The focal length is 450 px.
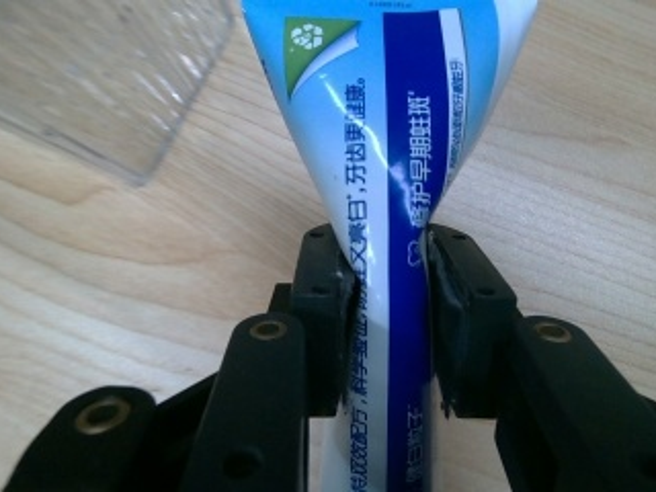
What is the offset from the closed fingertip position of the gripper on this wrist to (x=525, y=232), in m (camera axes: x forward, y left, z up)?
(0.040, -0.055, 0.013)

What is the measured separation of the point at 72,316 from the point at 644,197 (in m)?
0.207

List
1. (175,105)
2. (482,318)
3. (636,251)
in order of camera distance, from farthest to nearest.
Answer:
(175,105)
(636,251)
(482,318)

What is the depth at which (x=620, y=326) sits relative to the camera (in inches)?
5.63

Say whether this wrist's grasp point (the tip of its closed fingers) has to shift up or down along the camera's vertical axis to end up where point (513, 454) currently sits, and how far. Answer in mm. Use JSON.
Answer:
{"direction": "down", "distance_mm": 25}

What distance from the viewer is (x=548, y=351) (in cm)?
6.6

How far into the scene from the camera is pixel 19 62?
0.601 ft

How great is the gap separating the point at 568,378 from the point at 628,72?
14.8 centimetres

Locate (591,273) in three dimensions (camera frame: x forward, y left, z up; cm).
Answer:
(14.7, -9.0, -0.9)

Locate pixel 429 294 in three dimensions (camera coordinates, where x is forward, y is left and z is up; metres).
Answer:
(0.085, -0.020, -0.009)

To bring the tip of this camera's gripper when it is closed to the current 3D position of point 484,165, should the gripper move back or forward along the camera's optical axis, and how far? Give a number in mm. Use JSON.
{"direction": "forward", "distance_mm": 45}

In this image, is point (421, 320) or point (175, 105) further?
point (175, 105)

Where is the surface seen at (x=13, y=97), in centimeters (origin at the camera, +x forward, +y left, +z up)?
(18.1, 12.5, 5.9)

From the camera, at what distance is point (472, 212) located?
0.507ft

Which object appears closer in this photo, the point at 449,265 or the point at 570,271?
the point at 449,265

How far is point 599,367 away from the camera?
0.205 feet

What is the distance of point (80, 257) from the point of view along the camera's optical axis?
168 mm

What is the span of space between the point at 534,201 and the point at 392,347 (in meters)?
0.099

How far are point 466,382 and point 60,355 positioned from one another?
0.148 meters

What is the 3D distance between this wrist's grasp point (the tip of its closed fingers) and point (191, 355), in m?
0.082

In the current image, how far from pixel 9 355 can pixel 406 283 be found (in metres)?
0.157

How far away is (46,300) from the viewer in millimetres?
166

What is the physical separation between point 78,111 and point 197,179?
0.187 ft

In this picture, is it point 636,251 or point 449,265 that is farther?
point 636,251

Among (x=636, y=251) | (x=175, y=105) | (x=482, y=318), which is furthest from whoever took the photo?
(x=175, y=105)

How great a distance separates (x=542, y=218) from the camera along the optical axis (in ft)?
0.498

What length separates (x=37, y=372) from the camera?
0.533ft
